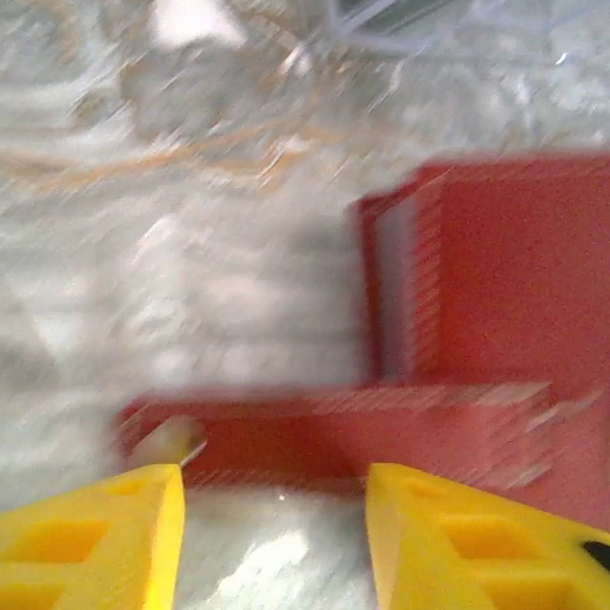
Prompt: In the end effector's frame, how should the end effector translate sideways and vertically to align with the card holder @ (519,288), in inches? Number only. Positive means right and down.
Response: [1.8, -1.3]

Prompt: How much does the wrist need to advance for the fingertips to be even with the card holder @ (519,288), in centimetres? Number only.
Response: 1.6

